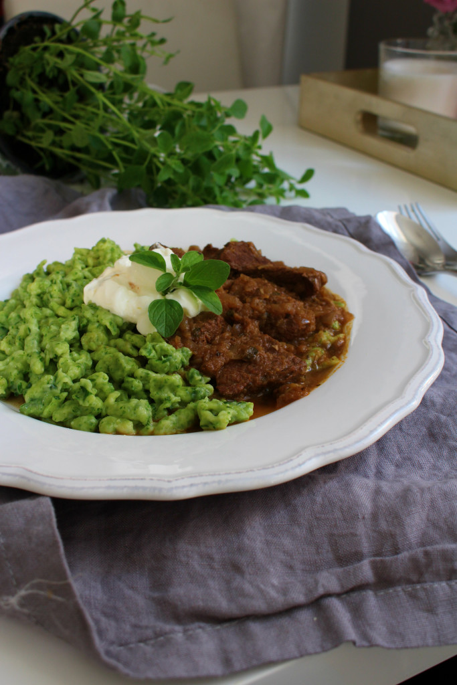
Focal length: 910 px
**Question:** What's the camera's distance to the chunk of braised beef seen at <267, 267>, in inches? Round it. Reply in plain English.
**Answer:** The chunk of braised beef seen at <267, 267> sits 18 in from the camera.

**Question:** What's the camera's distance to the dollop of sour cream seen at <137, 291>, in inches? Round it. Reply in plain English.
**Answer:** The dollop of sour cream seen at <137, 291> sits 17 in from the camera.

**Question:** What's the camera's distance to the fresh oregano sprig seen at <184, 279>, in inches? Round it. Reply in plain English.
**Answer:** The fresh oregano sprig seen at <184, 279> sits 17 in from the camera.

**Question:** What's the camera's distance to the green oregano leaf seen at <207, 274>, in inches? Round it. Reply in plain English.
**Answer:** The green oregano leaf seen at <207, 274> sits 17 in from the camera.

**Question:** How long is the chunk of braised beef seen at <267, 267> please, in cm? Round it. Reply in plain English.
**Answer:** From one end to the other, the chunk of braised beef seen at <267, 267> is roughly 6 cm.

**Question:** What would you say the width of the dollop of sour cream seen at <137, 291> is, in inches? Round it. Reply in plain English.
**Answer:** A gripper closing on the dollop of sour cream seen at <137, 291> needs an opening of about 2 in.

